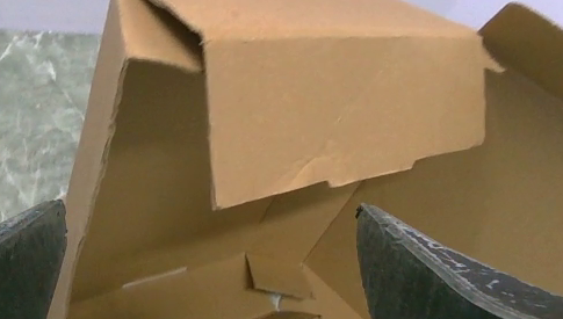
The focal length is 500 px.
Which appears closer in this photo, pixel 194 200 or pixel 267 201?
pixel 194 200

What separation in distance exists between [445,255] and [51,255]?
0.10 m

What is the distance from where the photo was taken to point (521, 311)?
0.250 ft

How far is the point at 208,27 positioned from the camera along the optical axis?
16.5 cm

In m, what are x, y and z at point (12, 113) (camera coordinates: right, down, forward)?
(-0.259, -0.045, 0.457)

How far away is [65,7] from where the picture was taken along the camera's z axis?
564 millimetres

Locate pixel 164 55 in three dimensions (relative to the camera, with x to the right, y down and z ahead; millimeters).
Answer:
(-41, -36, 170)

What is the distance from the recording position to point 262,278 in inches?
17.44

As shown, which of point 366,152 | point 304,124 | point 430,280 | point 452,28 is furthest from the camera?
point 452,28

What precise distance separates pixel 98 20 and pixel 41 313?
1.780 ft

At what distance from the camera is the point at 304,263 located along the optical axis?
48.1 cm

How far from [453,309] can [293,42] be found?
4.86 inches

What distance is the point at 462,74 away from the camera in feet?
0.88

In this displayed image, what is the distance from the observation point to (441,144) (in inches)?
10.17

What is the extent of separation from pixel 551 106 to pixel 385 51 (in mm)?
126

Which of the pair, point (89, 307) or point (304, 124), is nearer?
point (304, 124)

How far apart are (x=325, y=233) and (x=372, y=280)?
32.3 centimetres

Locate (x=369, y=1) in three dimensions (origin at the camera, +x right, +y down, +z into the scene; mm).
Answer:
(48, -87, 279)

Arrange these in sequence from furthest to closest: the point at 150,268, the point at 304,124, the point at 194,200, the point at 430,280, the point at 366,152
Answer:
the point at 150,268, the point at 194,200, the point at 366,152, the point at 304,124, the point at 430,280

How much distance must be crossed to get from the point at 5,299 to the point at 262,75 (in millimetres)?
110

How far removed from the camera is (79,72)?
53.9 cm

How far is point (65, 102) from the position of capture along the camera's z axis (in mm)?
496
